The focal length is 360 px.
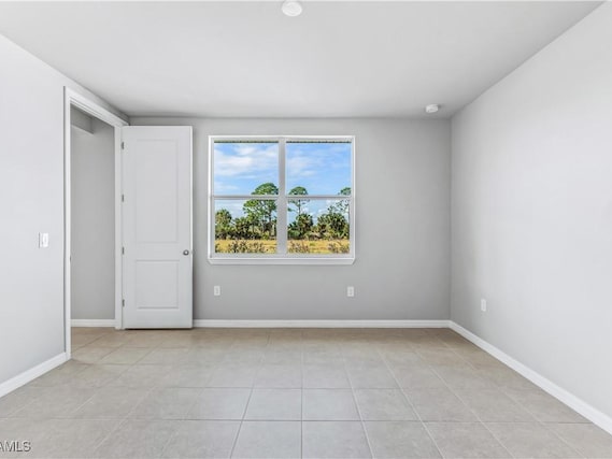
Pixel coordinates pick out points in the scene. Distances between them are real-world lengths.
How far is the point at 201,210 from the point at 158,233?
1.84 feet

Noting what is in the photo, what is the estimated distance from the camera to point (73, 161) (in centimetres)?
429

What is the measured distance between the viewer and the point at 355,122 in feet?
14.3

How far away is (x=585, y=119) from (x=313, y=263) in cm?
285

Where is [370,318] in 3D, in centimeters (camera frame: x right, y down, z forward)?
(78, 108, 434)

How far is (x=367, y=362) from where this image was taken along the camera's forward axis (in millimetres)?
3158

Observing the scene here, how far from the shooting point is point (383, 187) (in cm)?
437

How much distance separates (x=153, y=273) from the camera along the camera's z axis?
4.15m

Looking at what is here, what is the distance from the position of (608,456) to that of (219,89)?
3.80m

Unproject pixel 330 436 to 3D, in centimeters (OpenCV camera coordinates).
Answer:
(14, 116, 201)

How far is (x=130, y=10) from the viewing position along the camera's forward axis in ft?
7.18

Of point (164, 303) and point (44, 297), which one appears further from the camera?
point (164, 303)

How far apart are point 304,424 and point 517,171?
2573mm

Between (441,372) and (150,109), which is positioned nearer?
(441,372)

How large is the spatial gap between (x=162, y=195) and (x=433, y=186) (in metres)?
3.23

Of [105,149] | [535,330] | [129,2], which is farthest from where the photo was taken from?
[105,149]

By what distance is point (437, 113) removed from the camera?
13.6 feet

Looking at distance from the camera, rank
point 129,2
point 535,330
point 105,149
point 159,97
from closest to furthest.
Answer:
point 129,2 < point 535,330 < point 159,97 < point 105,149

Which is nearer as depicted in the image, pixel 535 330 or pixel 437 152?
pixel 535 330

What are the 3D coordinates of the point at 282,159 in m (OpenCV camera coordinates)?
(-0.29, -0.86, 4.40)

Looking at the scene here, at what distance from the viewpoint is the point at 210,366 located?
3051 mm

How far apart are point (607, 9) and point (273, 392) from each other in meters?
3.19

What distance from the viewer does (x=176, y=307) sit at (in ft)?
13.6
